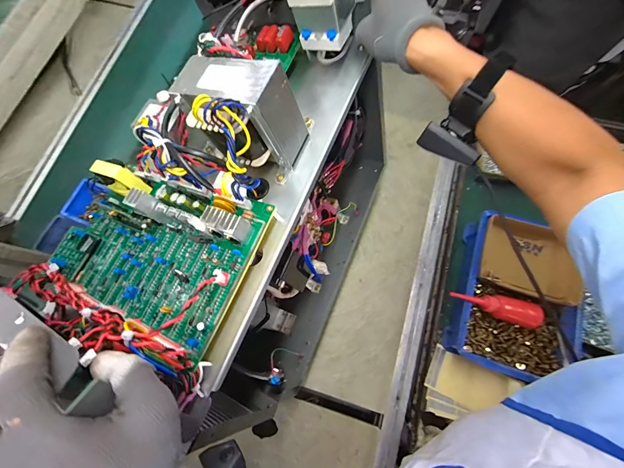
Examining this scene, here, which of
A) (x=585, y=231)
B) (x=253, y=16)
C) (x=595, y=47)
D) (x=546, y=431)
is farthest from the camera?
(x=595, y=47)

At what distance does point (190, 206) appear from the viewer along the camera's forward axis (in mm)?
320

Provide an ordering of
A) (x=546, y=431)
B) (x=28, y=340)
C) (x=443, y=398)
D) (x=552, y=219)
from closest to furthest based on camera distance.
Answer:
(x=28, y=340)
(x=546, y=431)
(x=552, y=219)
(x=443, y=398)

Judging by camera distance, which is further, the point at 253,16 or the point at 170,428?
the point at 253,16

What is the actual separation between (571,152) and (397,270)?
438 mm

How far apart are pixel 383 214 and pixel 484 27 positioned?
0.536 m

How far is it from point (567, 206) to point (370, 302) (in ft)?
1.382

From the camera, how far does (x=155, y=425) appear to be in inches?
6.86

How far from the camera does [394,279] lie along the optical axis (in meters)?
0.665

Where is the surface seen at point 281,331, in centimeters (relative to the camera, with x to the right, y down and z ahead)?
(-6.0, 19.0, 56.9)

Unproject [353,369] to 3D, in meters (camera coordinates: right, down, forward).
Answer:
(0.087, 0.281, 0.606)

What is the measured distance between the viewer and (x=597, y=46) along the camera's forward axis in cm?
63.3

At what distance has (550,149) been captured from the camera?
27.0cm

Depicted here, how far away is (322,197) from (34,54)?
44.1 centimetres

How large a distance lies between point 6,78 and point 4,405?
42.9 cm

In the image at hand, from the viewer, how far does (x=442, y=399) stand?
570 mm

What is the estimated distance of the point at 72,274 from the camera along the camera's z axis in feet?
1.130

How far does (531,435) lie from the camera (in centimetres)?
21.3

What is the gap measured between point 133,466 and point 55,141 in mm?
923

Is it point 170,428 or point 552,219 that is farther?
point 552,219

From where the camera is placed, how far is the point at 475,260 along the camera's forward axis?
1.825 ft

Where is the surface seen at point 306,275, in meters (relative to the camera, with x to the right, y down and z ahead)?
(-0.010, 0.071, 0.502)

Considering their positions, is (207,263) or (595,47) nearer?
(207,263)
